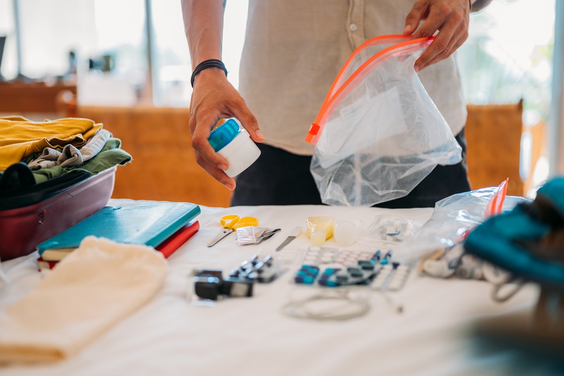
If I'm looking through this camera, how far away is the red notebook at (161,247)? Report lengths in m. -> 0.914 metres
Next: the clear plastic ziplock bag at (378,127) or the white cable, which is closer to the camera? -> the white cable
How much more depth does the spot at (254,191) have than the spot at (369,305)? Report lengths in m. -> 0.518 metres
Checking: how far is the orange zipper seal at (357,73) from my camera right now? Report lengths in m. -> 0.992 metres
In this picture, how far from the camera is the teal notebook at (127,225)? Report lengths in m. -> 0.929 metres
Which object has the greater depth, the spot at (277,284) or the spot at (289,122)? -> the spot at (289,122)
